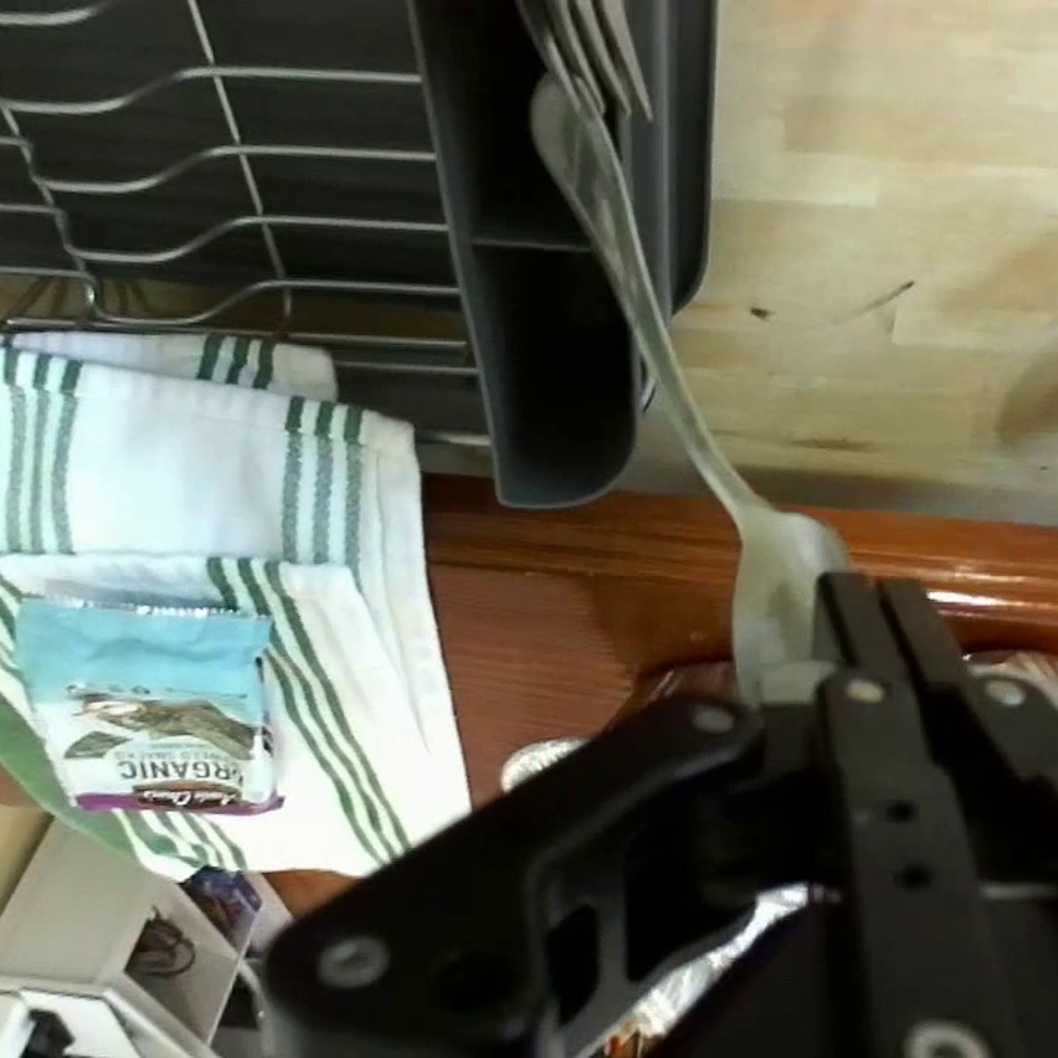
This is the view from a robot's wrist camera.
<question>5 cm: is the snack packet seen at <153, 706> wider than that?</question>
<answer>Yep.</answer>
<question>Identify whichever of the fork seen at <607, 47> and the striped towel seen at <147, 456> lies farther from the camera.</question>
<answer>Between the fork seen at <607, 47> and the striped towel seen at <147, 456>, the one lying at greater depth is the striped towel.</answer>
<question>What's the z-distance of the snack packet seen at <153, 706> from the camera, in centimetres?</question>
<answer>The camera sees the snack packet seen at <153, 706> at a depth of 42.7 cm.</answer>
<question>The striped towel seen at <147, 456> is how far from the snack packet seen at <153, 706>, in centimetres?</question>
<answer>distance from the snack packet seen at <153, 706> to the striped towel seen at <147, 456> is roughly 9.9 cm</answer>
